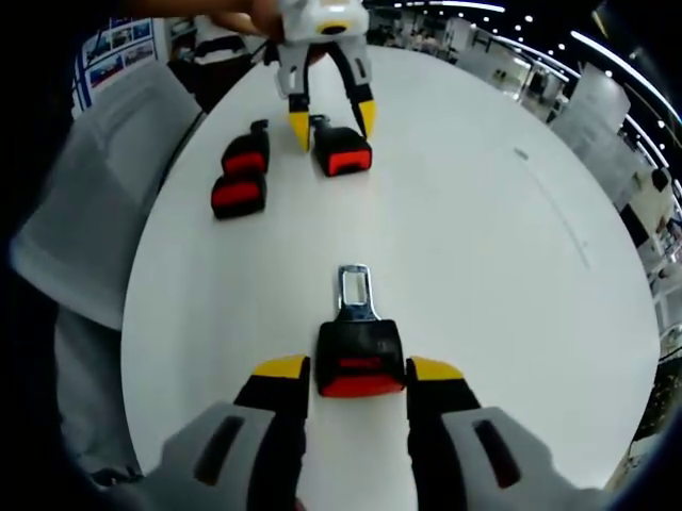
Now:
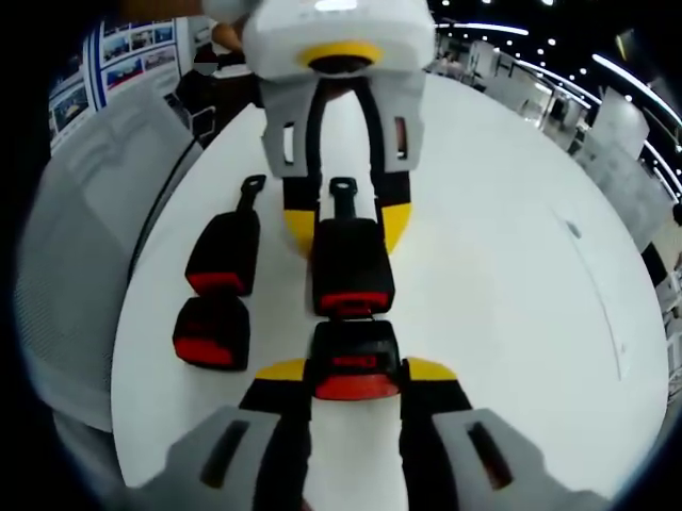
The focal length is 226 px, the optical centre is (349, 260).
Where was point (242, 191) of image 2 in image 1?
[252, 128]
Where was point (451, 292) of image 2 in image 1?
[405, 168]
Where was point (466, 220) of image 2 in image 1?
[417, 137]
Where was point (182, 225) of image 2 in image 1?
[204, 154]
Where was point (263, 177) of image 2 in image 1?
[266, 120]
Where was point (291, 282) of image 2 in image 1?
[294, 166]
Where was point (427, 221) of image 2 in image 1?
[387, 136]
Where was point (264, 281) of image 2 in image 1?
[276, 168]
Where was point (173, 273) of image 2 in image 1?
[201, 179]
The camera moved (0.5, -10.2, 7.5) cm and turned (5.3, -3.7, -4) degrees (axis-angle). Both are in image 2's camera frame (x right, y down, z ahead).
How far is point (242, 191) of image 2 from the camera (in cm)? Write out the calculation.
In image 1: (252, 128)
Lens distortion: too large to triangulate
Depth ~ 21.9 cm
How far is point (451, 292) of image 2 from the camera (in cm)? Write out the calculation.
In image 1: (405, 168)
Lens distortion: too large to triangulate
Depth ~ 16.4 cm
